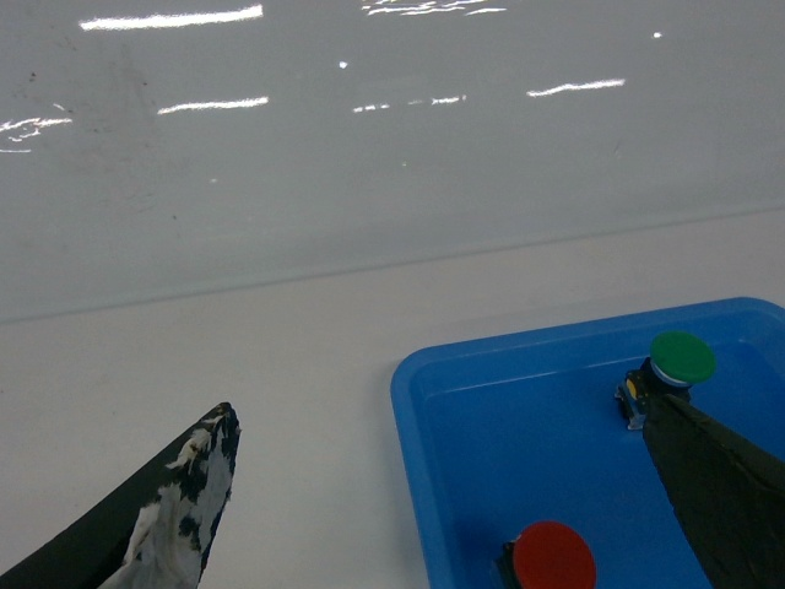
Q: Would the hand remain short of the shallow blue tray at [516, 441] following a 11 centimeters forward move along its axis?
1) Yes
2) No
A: 1)
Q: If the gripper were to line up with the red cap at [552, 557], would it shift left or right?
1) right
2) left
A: 1)
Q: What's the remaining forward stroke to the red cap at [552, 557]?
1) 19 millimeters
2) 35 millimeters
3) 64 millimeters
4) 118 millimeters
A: 3)
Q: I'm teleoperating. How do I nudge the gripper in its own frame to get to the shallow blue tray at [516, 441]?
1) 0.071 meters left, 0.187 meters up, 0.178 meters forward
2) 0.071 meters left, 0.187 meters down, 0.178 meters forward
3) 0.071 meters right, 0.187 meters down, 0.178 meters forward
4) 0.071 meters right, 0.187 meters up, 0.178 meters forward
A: 3)
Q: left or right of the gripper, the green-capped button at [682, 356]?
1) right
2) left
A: 1)
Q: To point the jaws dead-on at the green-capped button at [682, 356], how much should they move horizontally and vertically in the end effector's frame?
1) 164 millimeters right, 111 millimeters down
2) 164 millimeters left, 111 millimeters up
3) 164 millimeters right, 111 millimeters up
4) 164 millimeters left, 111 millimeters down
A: 1)
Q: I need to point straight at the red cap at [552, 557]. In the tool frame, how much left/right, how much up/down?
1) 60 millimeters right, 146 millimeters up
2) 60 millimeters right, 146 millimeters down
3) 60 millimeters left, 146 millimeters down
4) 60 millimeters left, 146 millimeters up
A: 2)
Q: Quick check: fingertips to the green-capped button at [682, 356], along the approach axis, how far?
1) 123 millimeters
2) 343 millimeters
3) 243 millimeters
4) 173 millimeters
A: 4)
